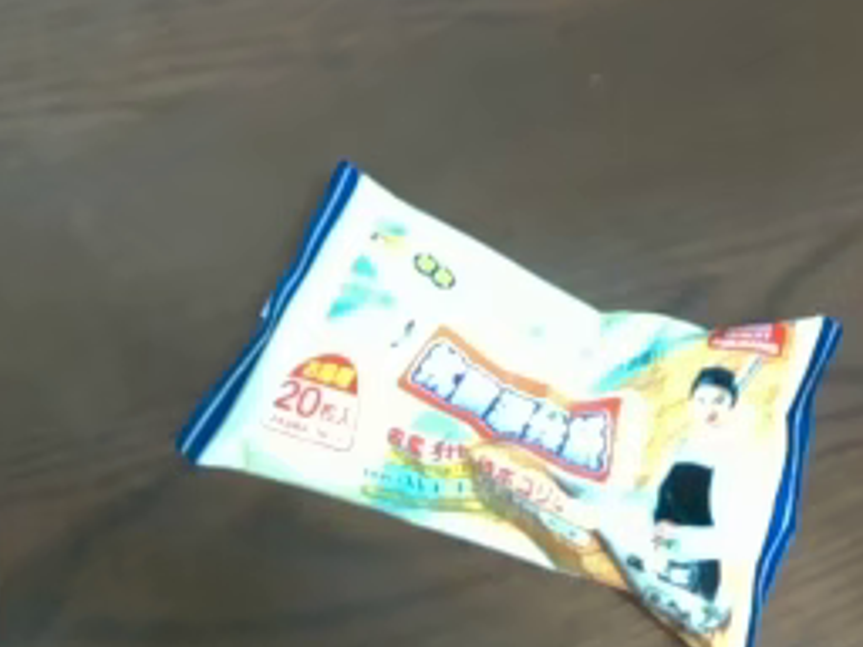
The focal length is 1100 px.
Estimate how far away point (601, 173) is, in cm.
51.4
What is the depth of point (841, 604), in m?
0.397
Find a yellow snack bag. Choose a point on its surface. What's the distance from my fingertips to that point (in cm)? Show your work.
Where the fingertips would meet: pixel (492, 556), depth ≈ 9.5 cm
Yellow snack bag: pixel (571, 433), depth ≈ 41.4 cm
Forward = object depth − fingertip depth = 41.4 − 9.5 = 31.9 cm
Right of the fingertips ≈ 2.7 cm
Down from the fingertips ≈ 6.6 cm
Distance = √(forward² + right² + down²) = √(31.9² + 2.7² + 6.6²) = 32.7 cm
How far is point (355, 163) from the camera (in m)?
0.508
